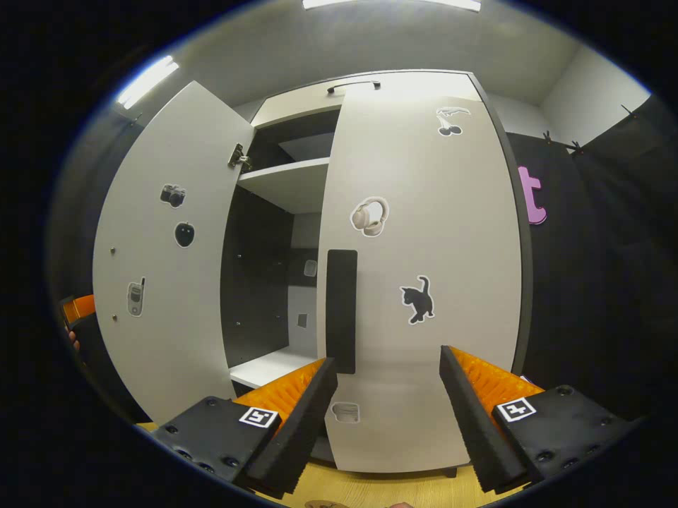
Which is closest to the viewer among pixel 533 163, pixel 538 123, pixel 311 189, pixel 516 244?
pixel 516 244

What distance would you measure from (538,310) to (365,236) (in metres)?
0.745

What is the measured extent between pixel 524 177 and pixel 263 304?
3.387 ft

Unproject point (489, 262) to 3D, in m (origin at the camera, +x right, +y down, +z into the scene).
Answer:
(0.171, 0.011, 0.216)

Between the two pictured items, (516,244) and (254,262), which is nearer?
(516,244)

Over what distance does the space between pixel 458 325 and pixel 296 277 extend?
515mm

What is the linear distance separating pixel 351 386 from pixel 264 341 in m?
0.373

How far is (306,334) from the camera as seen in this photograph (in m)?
0.626

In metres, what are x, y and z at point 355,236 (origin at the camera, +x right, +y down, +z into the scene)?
(0.020, -0.024, 0.267)

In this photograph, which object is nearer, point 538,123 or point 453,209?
point 453,209

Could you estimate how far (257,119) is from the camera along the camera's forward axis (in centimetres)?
43.8

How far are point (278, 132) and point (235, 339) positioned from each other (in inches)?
21.57

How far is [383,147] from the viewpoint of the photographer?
0.946 ft

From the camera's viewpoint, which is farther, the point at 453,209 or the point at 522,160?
the point at 522,160

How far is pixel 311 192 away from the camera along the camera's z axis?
19.99 inches

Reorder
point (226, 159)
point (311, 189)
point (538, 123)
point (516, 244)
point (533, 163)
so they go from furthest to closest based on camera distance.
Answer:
point (538, 123)
point (533, 163)
point (311, 189)
point (226, 159)
point (516, 244)

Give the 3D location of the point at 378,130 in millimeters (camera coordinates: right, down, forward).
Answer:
(53, -220, 300)

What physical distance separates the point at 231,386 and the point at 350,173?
1.739ft

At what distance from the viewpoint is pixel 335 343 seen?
21.2 cm

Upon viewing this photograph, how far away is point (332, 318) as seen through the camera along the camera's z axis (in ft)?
0.715

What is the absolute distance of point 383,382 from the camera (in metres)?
0.225

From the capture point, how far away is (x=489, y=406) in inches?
2.28

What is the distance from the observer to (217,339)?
0.378m
